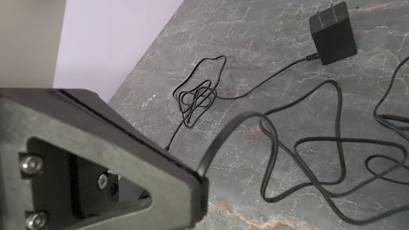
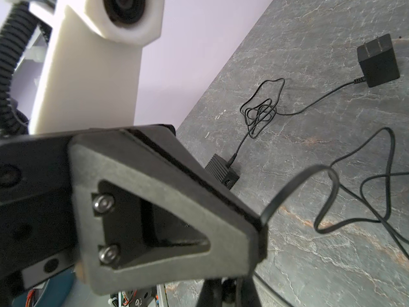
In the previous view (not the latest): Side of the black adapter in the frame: right.
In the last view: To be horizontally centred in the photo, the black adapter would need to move left.
